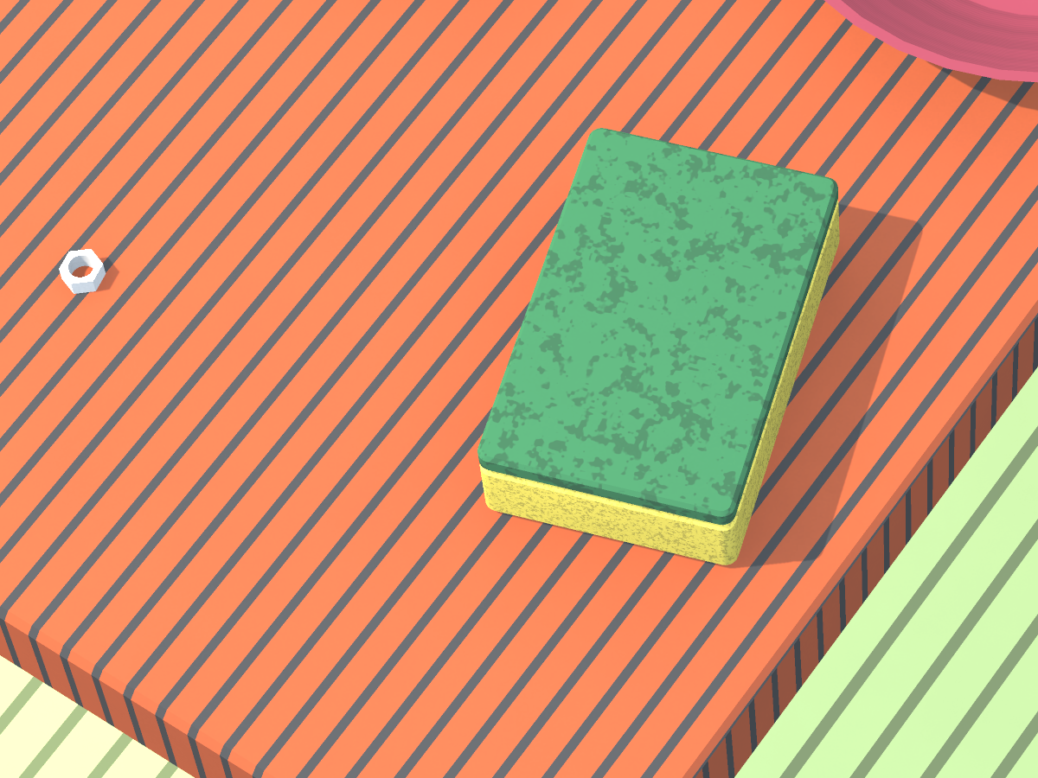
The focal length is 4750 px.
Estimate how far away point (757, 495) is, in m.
1.143
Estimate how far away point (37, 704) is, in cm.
204.8
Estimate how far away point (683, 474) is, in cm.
111.9
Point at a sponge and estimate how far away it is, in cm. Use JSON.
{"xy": [661, 346], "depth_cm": 113.7}
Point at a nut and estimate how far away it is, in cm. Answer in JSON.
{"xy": [77, 262], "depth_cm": 119.0}
